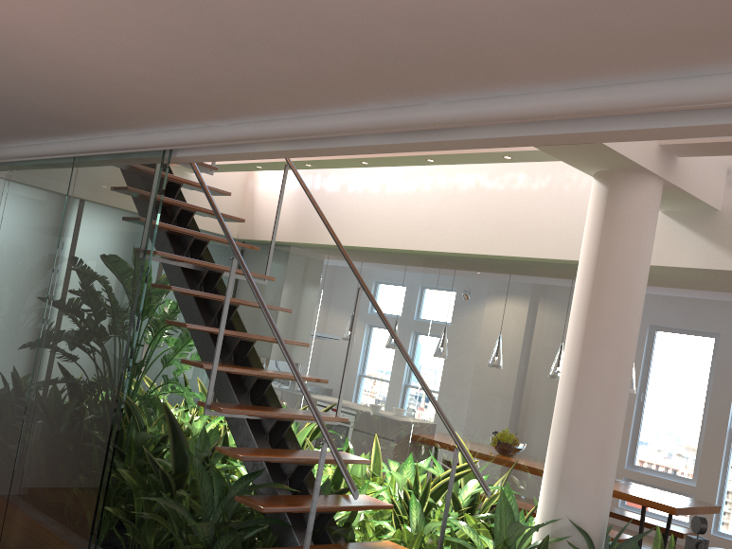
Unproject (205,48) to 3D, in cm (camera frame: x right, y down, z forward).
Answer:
(-47, -66, 250)

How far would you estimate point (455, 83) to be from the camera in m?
2.40

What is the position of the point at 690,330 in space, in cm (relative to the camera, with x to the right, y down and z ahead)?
(363, 63, 930)

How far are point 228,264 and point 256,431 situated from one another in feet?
12.4

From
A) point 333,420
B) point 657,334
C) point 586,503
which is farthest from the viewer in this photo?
point 657,334

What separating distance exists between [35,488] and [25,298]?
42.8 inches

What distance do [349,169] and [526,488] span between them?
280 centimetres

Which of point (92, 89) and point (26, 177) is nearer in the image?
point (92, 89)

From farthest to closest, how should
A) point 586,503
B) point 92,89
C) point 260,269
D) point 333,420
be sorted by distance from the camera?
point 260,269, point 333,420, point 586,503, point 92,89

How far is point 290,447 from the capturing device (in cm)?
397

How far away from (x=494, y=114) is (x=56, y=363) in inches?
113

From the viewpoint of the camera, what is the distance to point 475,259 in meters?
5.67

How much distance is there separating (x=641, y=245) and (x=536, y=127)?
162 centimetres

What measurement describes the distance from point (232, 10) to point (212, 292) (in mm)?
2651

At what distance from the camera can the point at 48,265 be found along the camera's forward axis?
180 inches

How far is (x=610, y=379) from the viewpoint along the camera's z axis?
381cm

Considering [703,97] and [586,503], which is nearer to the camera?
[703,97]

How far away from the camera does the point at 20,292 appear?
15.7 ft

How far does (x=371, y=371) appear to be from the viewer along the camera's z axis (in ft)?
20.3

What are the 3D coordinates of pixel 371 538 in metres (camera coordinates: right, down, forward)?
(0.03, 1.28, 4.02)

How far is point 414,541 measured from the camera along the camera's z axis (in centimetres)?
402

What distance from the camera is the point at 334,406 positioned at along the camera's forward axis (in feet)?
21.0

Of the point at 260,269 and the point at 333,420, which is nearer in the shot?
the point at 333,420
